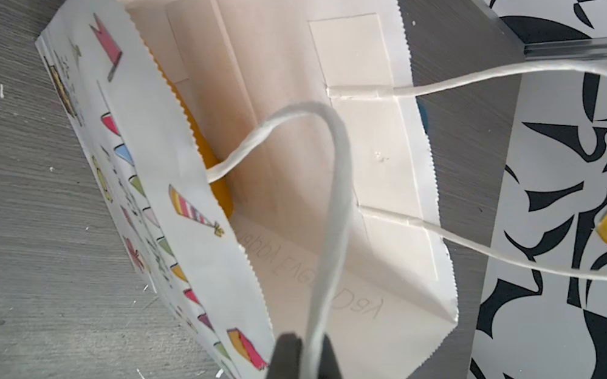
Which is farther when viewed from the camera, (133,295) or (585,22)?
(585,22)

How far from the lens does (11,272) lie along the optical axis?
0.335 meters

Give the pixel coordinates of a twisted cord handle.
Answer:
[336,183]

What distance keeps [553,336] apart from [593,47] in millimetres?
538

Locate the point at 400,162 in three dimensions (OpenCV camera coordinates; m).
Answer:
(0.050, -0.014, 0.211)

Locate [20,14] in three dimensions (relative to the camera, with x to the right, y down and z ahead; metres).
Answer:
(-0.223, -0.129, 0.302)

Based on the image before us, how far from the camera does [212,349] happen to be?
21.0 centimetres

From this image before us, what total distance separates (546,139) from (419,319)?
792 millimetres

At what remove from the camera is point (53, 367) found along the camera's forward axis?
370 millimetres

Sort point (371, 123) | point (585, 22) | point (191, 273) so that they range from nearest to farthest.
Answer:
point (191, 273) < point (371, 123) < point (585, 22)

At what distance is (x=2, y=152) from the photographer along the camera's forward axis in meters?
0.314

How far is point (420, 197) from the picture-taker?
214mm

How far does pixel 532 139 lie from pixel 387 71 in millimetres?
826

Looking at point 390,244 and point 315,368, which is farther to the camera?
point 390,244

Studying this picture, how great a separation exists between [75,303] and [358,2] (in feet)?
1.123

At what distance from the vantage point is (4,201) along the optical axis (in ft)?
1.054

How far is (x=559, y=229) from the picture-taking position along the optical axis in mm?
839

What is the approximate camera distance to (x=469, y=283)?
0.856 m
